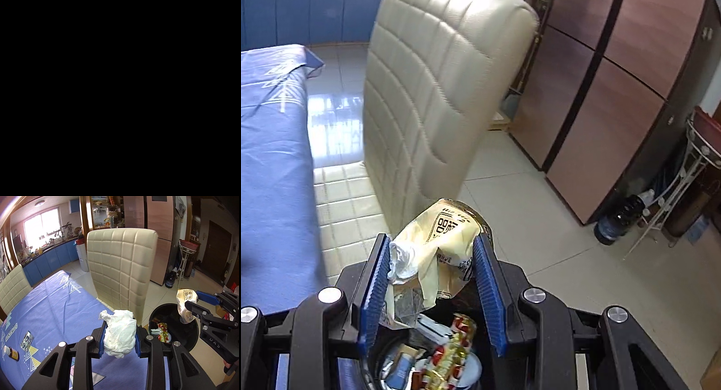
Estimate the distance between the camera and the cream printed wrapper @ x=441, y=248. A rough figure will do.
5 in
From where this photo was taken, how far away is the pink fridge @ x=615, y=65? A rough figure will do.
43 in
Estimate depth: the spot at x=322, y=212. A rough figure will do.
22 in
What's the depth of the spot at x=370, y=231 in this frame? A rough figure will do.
23 in
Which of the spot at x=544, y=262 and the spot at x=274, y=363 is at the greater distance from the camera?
the spot at x=544, y=262
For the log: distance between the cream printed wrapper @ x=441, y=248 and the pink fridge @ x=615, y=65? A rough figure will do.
52 in
